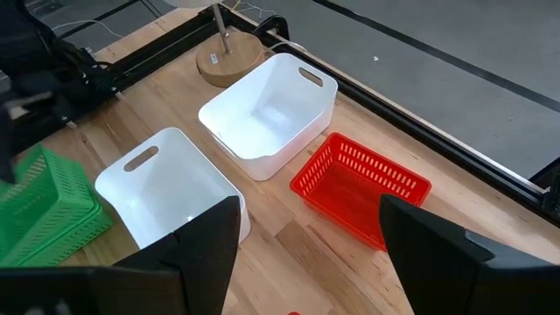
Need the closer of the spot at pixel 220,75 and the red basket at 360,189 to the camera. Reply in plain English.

Comparing the spot at pixel 220,75 and the red basket at 360,189, the smaller distance from the camera belongs to the red basket at 360,189.

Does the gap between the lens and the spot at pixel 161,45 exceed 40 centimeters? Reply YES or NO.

YES.

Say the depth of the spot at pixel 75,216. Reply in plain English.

The depth of the spot at pixel 75,216 is 37.9 centimeters.

